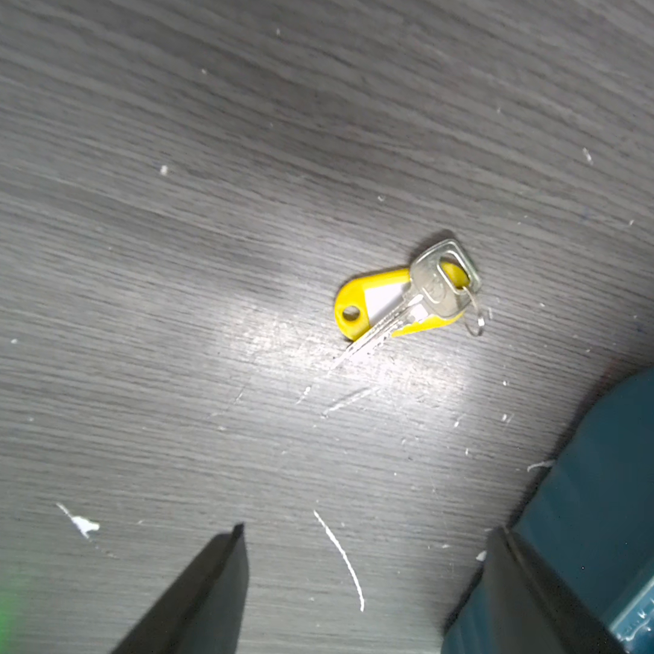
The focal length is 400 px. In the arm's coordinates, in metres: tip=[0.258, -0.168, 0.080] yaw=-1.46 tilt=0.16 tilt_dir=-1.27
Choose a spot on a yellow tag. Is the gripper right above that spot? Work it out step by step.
Yellow tag: at (370, 295)
Going straight down, the gripper lands at: (328, 390)
Error right in the picture ~ 0.015 m
Error up in the picture ~ 0.038 m
Picture right, in the arm's axes = (cos(yaw), sin(yaw)) = (cos(-1.46), sin(-1.46)) = (0.111, -0.994)
Picture up, in the arm's axes = (-sin(yaw), cos(yaw)) = (0.994, 0.111)
Move = error right * picture right + error up * picture up = 0.015 * (0.111, -0.994) + 0.038 * (0.994, 0.111) = (0.039, -0.011) m
New position = tip + move = (0.258, -0.168) + (0.039, -0.011) = (0.297, -0.179) m
Length of the move = sqrt(0.039**2 + (-0.011)**2) = 0.041 m
Lined up (within 0.02 m)? 0.041 >= 0.02, so no
